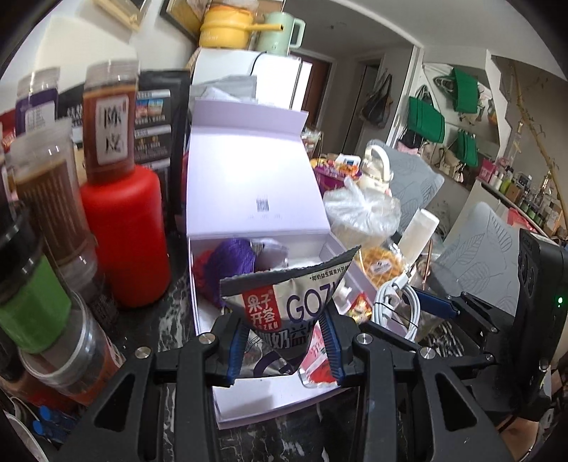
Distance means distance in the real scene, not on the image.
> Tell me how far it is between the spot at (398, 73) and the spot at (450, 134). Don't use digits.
eighty-seven centimetres
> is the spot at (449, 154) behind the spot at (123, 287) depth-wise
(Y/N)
Y
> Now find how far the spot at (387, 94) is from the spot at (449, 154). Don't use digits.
ninety-four centimetres
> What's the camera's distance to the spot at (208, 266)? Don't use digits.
twenty-three centimetres
